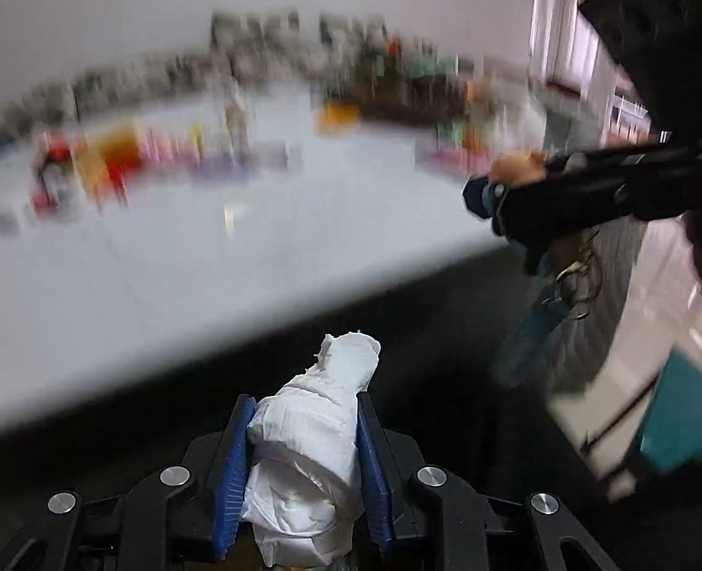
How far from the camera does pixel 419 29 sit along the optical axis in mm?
2335

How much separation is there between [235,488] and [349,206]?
29.6 centimetres

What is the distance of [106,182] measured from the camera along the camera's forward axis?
1.166ft

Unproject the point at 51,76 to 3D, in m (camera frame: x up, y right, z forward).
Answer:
(1.028, -1.327, 1.168)

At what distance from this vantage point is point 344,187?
1.264 ft

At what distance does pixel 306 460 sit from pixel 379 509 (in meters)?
0.026

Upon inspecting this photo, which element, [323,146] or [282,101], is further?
[282,101]

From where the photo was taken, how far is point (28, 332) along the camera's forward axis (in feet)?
0.606

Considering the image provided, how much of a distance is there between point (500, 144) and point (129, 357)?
546mm

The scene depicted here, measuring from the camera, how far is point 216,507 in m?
0.066

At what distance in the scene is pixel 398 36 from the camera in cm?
227.5

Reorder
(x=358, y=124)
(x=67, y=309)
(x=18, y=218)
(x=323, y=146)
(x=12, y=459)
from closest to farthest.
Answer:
(x=12, y=459) < (x=67, y=309) < (x=18, y=218) < (x=323, y=146) < (x=358, y=124)

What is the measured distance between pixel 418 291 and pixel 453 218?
115 millimetres

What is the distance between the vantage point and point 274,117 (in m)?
0.638

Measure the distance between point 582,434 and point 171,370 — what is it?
47.52 inches

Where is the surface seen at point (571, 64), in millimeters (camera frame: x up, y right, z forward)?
(2517, 2566, 3266)

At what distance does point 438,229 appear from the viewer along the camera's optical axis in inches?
13.05

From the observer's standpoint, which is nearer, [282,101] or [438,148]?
[438,148]

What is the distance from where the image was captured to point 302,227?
31.0cm

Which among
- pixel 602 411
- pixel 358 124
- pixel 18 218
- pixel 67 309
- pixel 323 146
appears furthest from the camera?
pixel 602 411

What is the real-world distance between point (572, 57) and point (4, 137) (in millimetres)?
4945

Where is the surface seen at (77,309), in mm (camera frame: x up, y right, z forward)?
(-13, -181, 208)

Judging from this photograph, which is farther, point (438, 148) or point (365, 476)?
point (438, 148)
